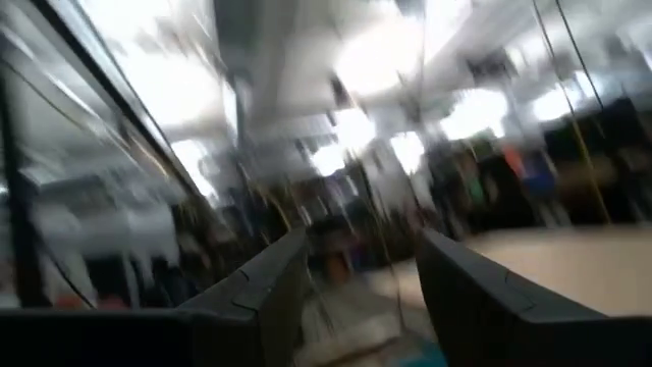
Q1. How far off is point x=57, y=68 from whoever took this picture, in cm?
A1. 275.1 cm.

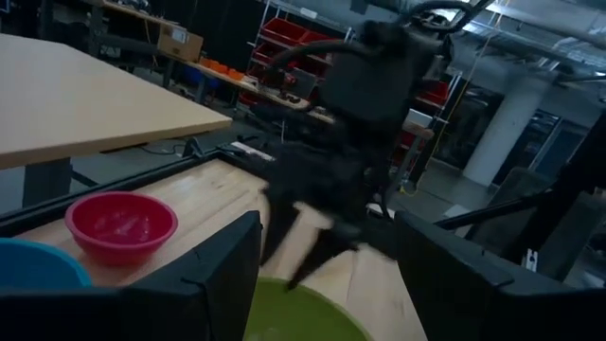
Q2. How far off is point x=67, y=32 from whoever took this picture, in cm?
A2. 323.6 cm.

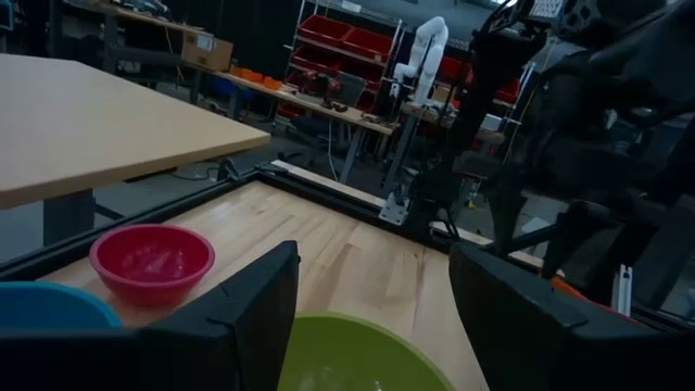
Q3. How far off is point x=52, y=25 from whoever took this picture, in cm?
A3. 312.4 cm.

